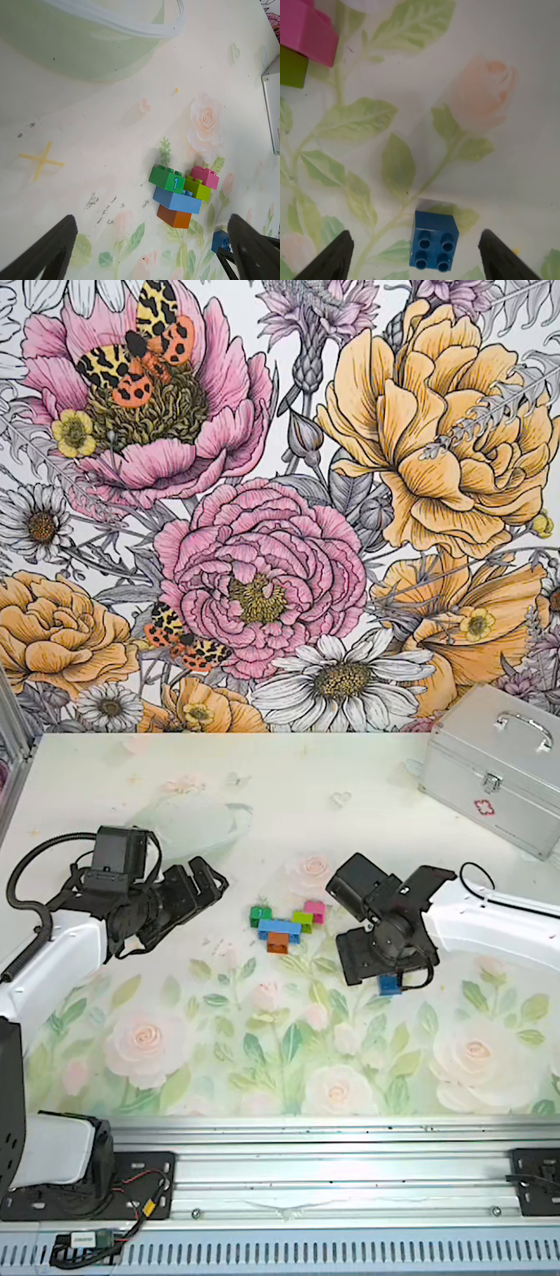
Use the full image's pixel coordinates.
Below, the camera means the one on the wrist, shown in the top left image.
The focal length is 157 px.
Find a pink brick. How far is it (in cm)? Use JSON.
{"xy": [204, 177], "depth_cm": 23.8}
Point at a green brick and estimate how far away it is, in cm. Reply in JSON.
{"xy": [164, 179], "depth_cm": 18.7}
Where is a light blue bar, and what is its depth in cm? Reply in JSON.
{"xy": [177, 201], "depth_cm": 19.5}
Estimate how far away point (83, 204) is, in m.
0.16
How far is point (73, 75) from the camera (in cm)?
14.8
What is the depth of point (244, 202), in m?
0.39
